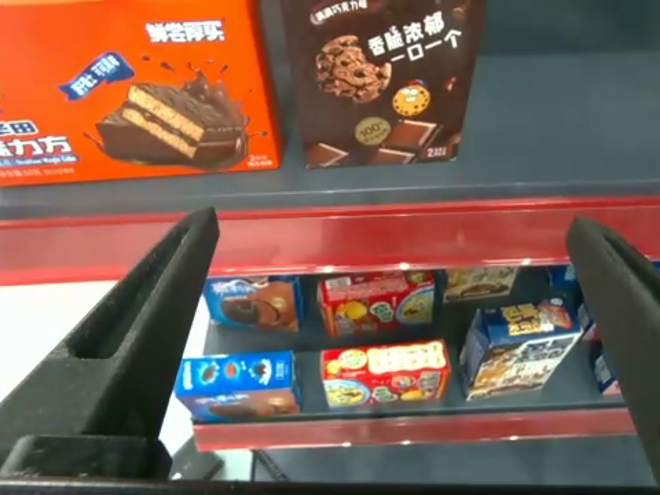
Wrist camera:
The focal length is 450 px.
Find out if the orange cake box near [96, 90] is farther than 34 cm from the camera no
nearer the camera? the dark cookie box near [384, 76] or point [245, 341] the dark cookie box near [384, 76]
What's the distance to point [351, 189] from the camera position? I need it in cm. roughly 20.3 cm
If you measured straight from the dark cookie box near [384, 76] to the orange cake box near [96, 90] with a ruler, what would you get? I need it in cm. roughly 11.5 cm
In this picture, how far from the camera is point [657, 314]? I need it in cm. roughly 8.5 cm
How far off is point [424, 114] from whoever took this picture? I need it in cm. roughly 19.1 cm
Is the separation between point [157, 135] and the camera under 10 cm? no
Point [268, 156] or point [222, 373]: which one is farther away from the camera? point [222, 373]
